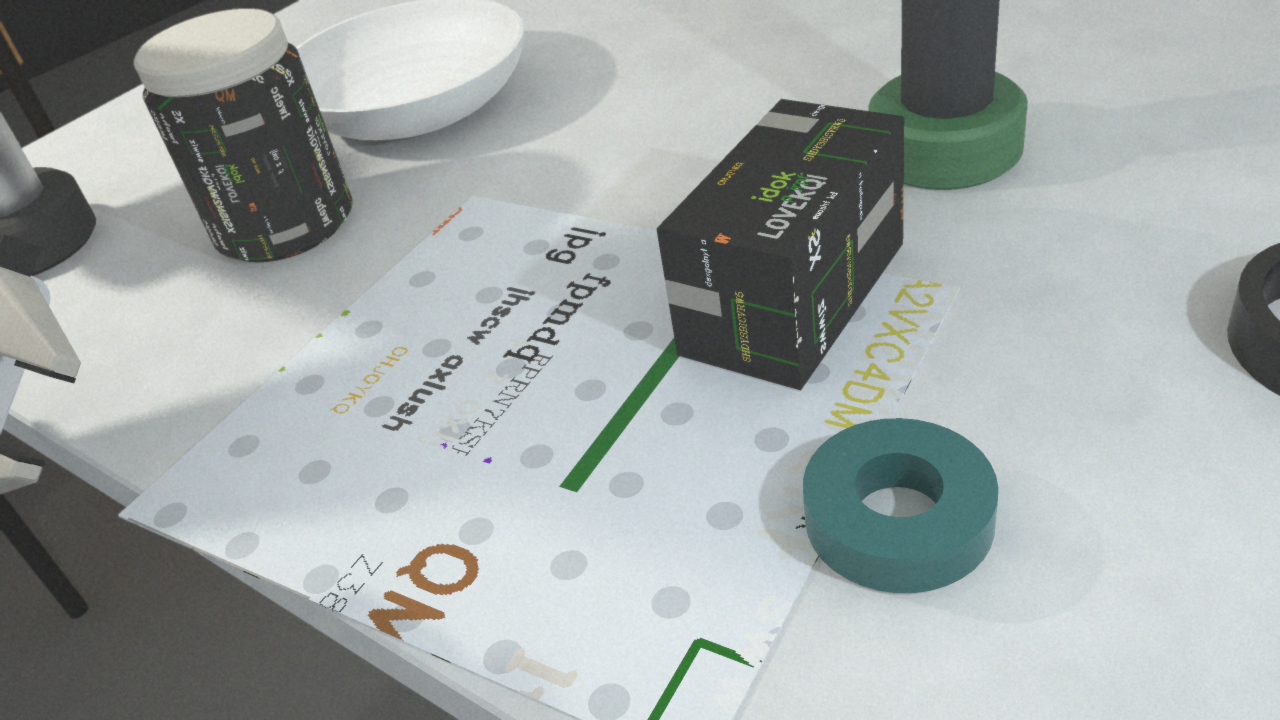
Seen from the camera, the bowl at (411, 66) lies at a depth of 79 centimeters.
From the look of it, the jar at (245, 134) is 57 centimeters from the camera.
The distance from the spot at (24, 120) to the box at (785, 240) is 317 centimeters.
The estimated distance from the bowl at (411, 66) to the jar at (245, 134) is 24 centimeters.
